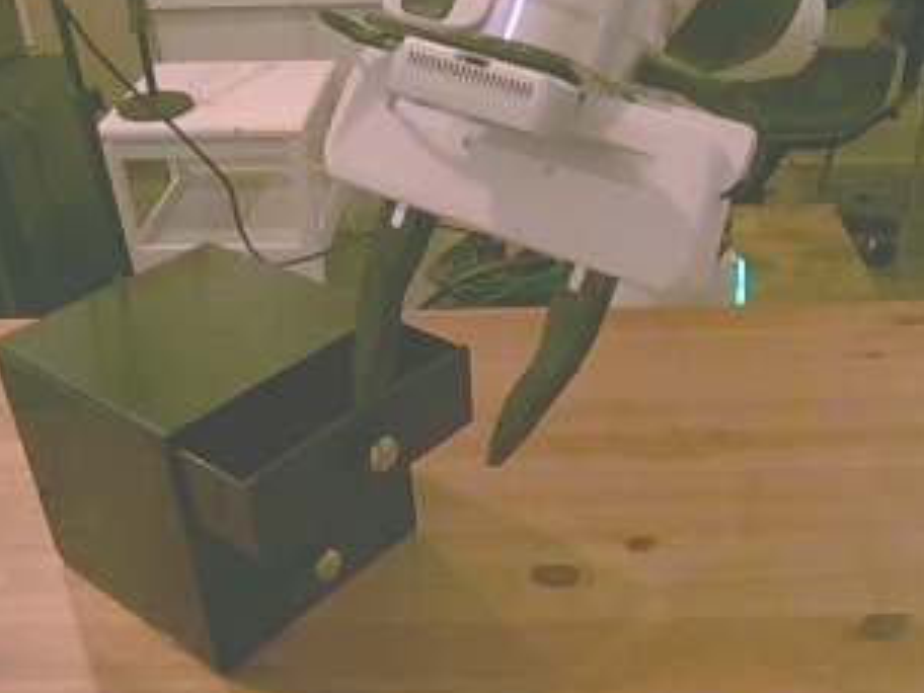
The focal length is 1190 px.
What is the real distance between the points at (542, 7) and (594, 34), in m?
0.025
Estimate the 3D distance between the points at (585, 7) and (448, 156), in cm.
9.3
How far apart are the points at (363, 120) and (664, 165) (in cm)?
15.6
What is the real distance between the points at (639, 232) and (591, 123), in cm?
5.5
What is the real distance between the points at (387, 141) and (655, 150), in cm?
13.4
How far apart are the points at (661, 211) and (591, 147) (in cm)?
4.6
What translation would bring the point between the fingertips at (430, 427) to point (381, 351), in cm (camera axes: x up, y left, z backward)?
3.7, 2.5, -1.6
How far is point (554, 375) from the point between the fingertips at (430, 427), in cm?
7.2
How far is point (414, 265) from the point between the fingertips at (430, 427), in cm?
8.0
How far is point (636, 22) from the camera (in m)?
0.513
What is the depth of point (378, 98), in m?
0.571
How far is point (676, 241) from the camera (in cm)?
50.1
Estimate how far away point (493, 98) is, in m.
0.544
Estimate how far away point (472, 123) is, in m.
0.551
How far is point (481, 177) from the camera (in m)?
0.543
